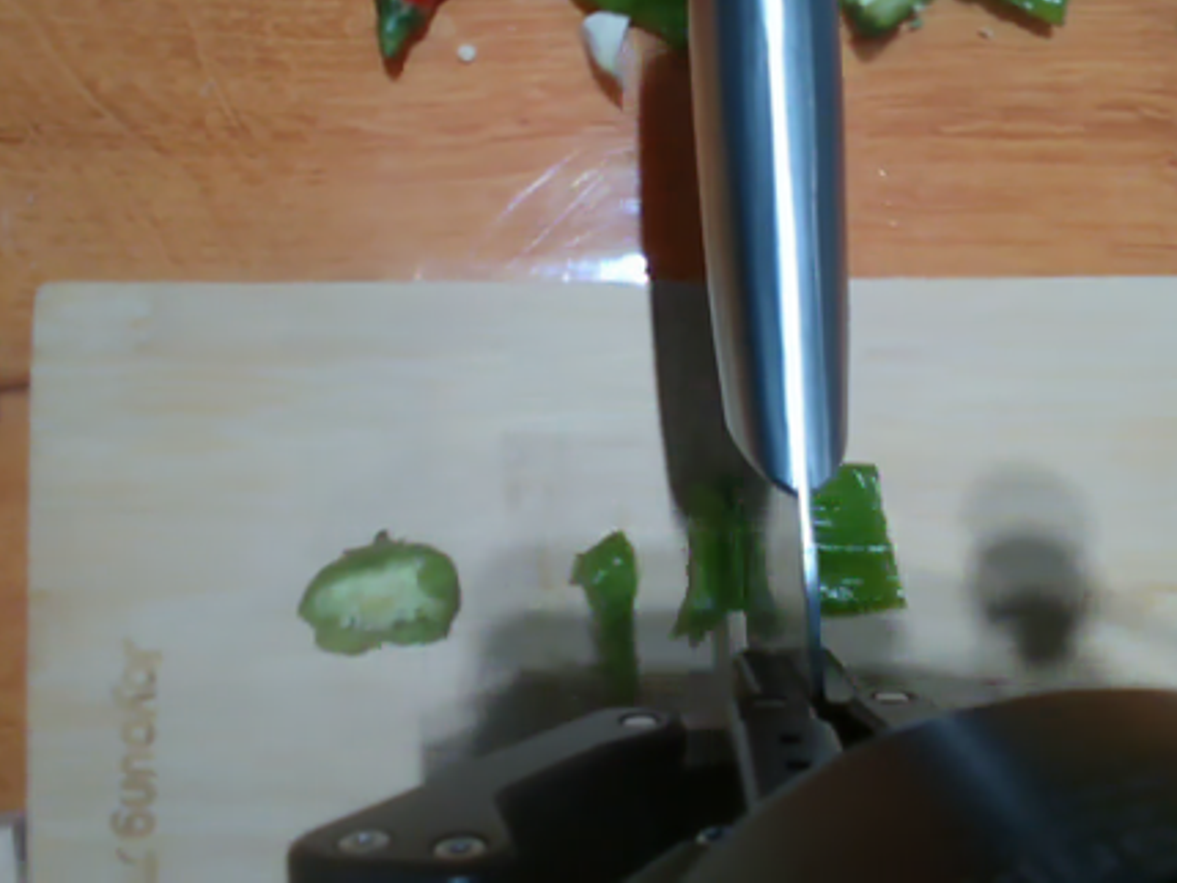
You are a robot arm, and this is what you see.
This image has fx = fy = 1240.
The real width of the chili peppers located at 379,590 is roughly 0.024 m.
The range from the camera to the chili peppers located at 379,590 is 0.292 m.
Between the knife located at 769,171 and the cutting board located at 231,445, the distance is 0.162 m.
Comparing how far the knife located at 769,171 and the cutting board located at 231,445 are from the camera, the nearer is the knife.
Measured along its longest side, the chili peppers located at 379,590 is about 0.037 m.
